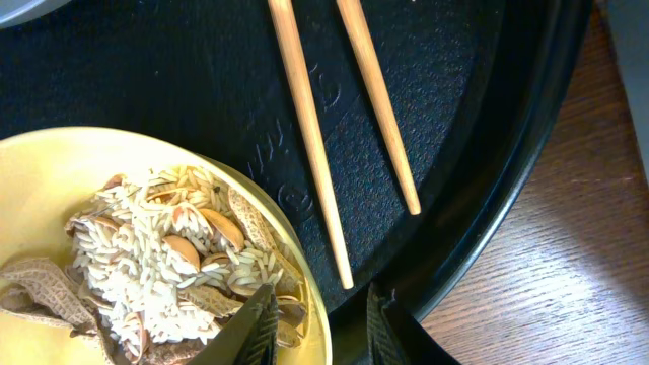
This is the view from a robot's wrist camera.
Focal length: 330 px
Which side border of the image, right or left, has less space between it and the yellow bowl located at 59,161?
left
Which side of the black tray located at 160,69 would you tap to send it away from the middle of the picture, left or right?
right
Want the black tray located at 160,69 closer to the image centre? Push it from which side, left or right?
left
